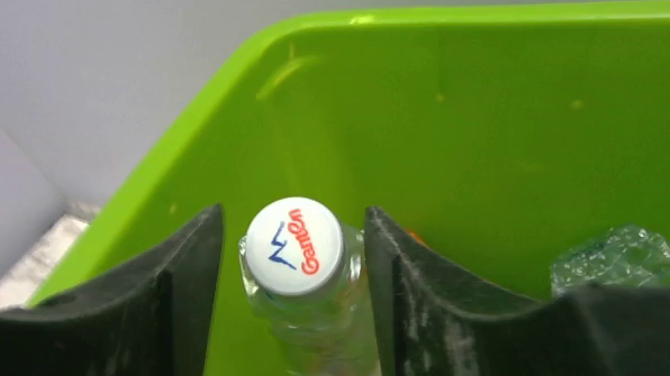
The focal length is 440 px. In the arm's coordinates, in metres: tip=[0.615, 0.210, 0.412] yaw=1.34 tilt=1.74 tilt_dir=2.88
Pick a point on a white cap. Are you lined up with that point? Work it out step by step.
White cap: pixel (293, 239)
Spot straight below the gripper: (296, 216)
Error right in the image ≈ -0.001 m
Error up in the image ≈ -0.009 m
Image right, in the arm's axes = (cos(yaw), sin(yaw)) = (cos(1.34), sin(1.34)) = (0.229, 0.973)
Image up, in the arm's axes = (-sin(yaw), cos(yaw)) = (-0.973, 0.229)
Move = error right · image right + error up · image up = -0.001 · (0.229, 0.973) + (-0.009) · (-0.973, 0.229) = (0.009, -0.003) m
Goal = tip + move = (0.615, 0.210) + (0.009, -0.003) = (0.624, 0.207) m
Distance to move = √(0.009² + (-0.003)²) = 0.009 m
Lined up (within 0.02 m)? 0.009 < 0.02, so yes
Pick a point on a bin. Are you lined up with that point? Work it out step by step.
Bin: pixel (504, 128)
Spot straight below the gripper: (296, 216)
Error right in the image ≈ 0.109 m
Error up in the image ≈ 0.110 m
Image right, in the arm's axes = (cos(yaw), sin(yaw)) = (cos(1.34), sin(1.34)) = (0.229, 0.973)
Image up, in the arm's axes = (-sin(yaw), cos(yaw)) = (-0.973, 0.229)
Move = error right · image right + error up · image up = 0.109 · (0.229, 0.973) + 0.110 · (-0.973, 0.229) = (-0.082, 0.131) m
Goal = tip + move = (0.615, 0.210) + (-0.082, 0.131) = (0.533, 0.341) m
Distance to move = √((-0.082)² + 0.131²) = 0.155 m
Lined up (within 0.02 m)? 0.155 ≥ 0.02, so no
